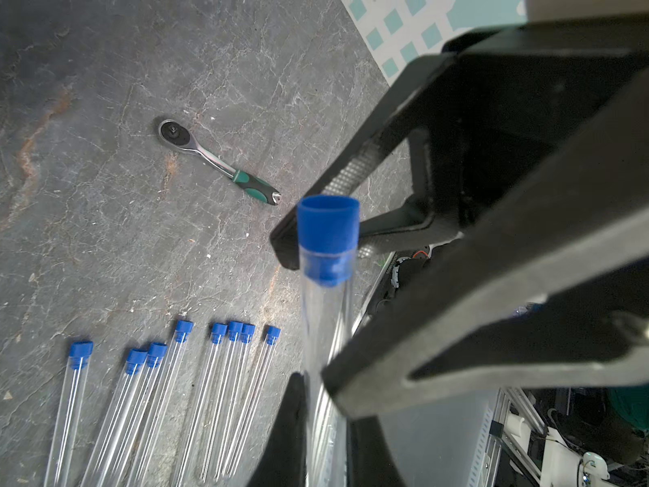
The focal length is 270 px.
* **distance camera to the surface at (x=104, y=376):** 258 millimetres.
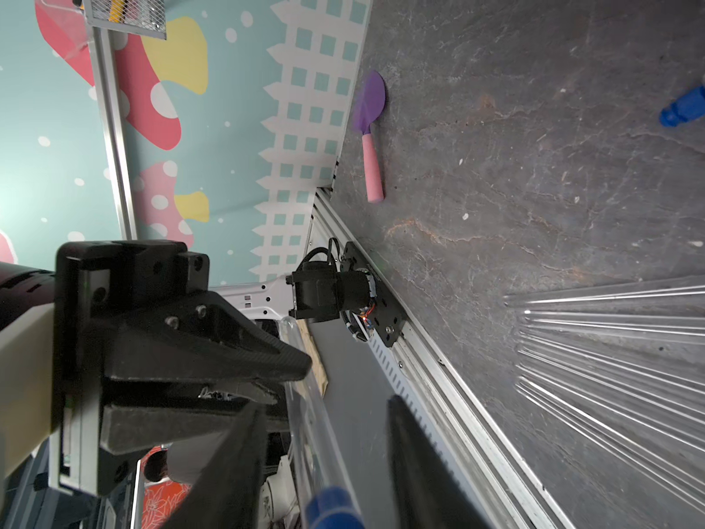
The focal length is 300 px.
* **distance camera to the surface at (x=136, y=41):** 436 millimetres.
